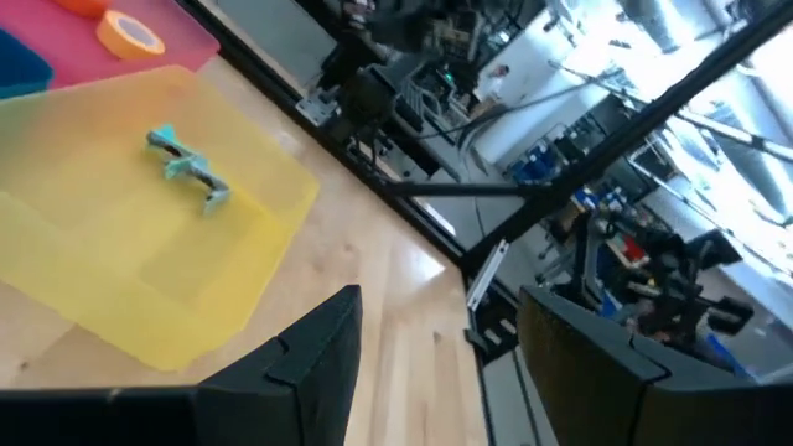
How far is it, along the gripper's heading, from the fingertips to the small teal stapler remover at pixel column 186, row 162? Still 27.5 centimeters.
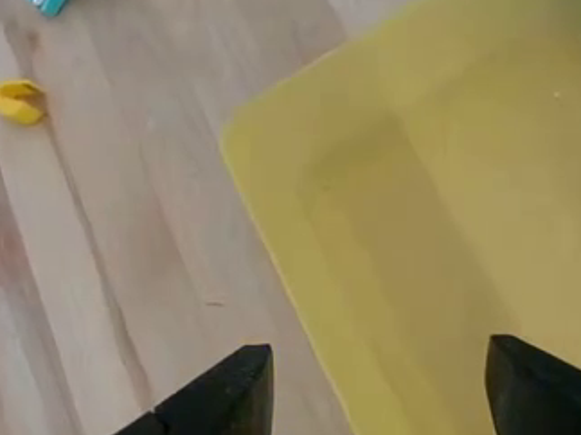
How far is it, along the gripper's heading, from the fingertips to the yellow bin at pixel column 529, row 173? Still 18.3 centimeters.
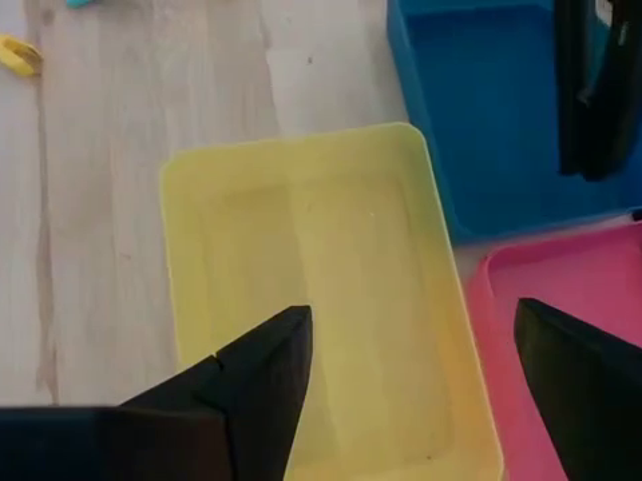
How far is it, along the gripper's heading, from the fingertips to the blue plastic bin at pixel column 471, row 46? Still 36.7 centimeters.
